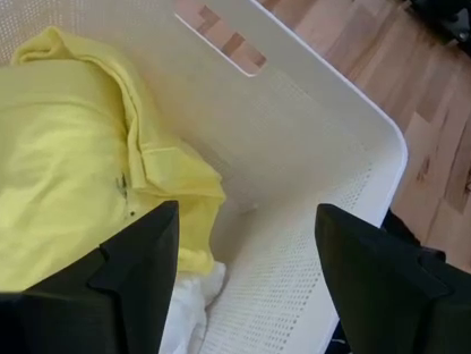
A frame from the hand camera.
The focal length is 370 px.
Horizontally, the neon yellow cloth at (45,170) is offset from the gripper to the left.
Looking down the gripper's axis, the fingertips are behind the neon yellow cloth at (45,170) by 11.2 centimeters.
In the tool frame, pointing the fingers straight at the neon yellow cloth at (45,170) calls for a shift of 11.5 centimeters to the left and 2.7 centimeters down.
